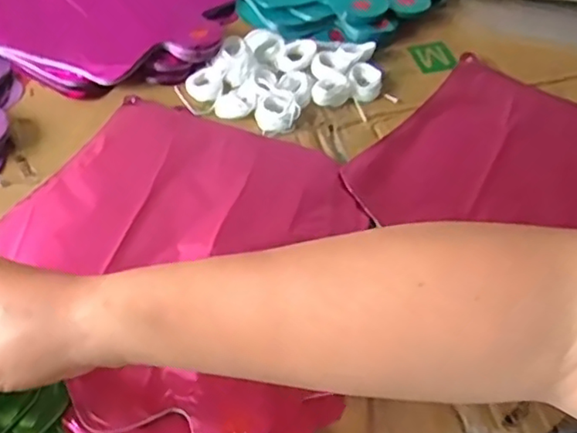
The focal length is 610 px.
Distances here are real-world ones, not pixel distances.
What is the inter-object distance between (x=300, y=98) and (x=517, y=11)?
0.753 feet

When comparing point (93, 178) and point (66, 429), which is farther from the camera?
point (93, 178)

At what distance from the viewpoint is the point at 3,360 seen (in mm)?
254

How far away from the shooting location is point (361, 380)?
262mm

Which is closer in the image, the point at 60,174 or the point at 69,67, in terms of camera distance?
the point at 60,174

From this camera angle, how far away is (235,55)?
502 millimetres

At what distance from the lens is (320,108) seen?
491mm

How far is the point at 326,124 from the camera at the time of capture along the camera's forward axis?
488 mm

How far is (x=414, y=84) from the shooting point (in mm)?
536

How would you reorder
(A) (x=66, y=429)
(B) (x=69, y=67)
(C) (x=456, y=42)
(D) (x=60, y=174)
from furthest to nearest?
(C) (x=456, y=42) > (B) (x=69, y=67) > (D) (x=60, y=174) > (A) (x=66, y=429)

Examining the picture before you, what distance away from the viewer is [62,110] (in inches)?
18.25

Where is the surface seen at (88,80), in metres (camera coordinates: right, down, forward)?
(-0.157, -0.106, 0.472)

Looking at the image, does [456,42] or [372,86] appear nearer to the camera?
[372,86]

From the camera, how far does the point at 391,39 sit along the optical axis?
54.8 centimetres

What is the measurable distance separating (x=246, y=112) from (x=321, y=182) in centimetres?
8.2

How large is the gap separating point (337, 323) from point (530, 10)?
1.474ft

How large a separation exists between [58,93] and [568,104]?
1.322 feet

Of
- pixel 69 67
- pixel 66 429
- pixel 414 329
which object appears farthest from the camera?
pixel 69 67

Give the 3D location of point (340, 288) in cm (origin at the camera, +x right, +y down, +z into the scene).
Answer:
(2.0, 3.0, 25.6)

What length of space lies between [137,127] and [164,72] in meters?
0.065

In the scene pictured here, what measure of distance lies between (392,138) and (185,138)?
155 millimetres

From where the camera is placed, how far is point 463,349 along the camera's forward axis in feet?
0.819

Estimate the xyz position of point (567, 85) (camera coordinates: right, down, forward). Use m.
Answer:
(0.221, -0.103, 0.556)
